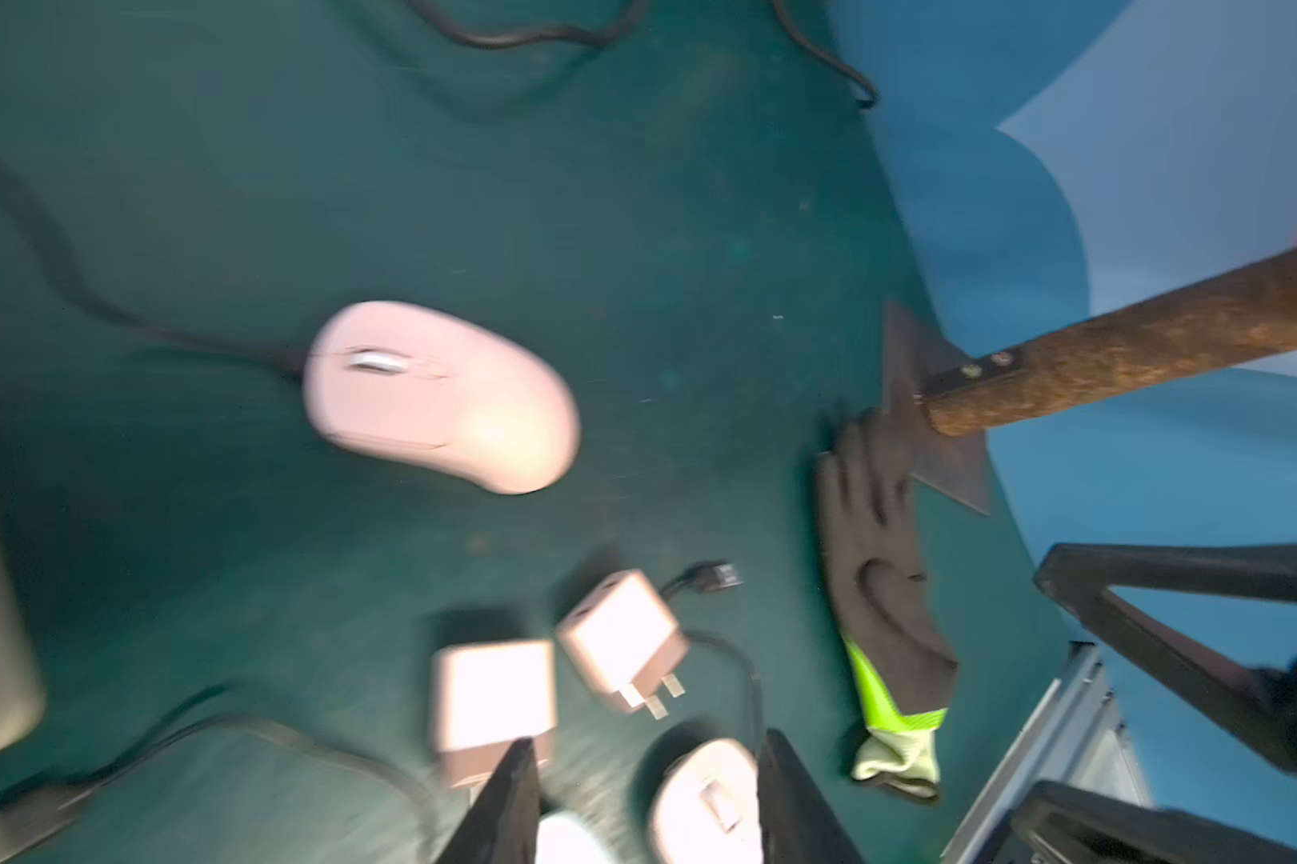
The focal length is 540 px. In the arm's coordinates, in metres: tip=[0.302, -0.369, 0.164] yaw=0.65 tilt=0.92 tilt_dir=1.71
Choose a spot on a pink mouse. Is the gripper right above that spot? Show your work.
Pink mouse: at (441, 398)
Where the gripper would land: (464, 679)
Error right in the picture ≈ -0.019 m
Error up in the picture ≈ 0.095 m
Picture right, in the arm's axes = (cos(yaw), sin(yaw)) = (cos(0.65), sin(0.65)) = (0.796, 0.605)
Picture up, in the arm's axes = (-sin(yaw), cos(yaw)) = (-0.605, 0.796)
Move = error right × picture right + error up × picture up = -0.019 × (0.796, 0.605) + 0.095 × (-0.605, 0.796) = (-0.073, 0.064) m
Goal = tip + move = (0.302, -0.369) + (-0.073, 0.064) = (0.229, -0.305) m
Distance to move = √((-0.073)² + 0.064²) = 0.097 m
Lined up (within 0.02 m)? 0.097 ≥ 0.02, so no
